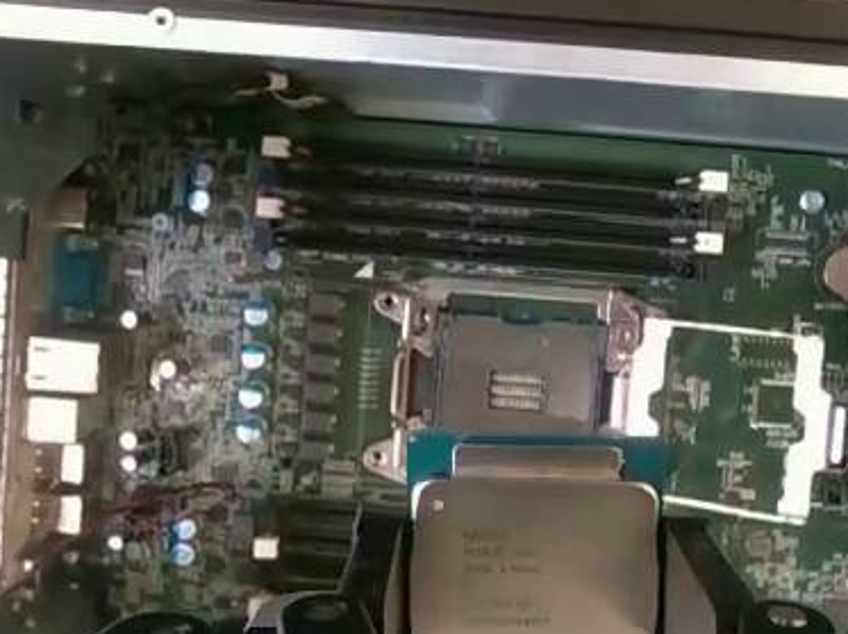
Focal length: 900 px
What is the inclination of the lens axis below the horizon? 88 deg
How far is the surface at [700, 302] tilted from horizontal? 4 deg
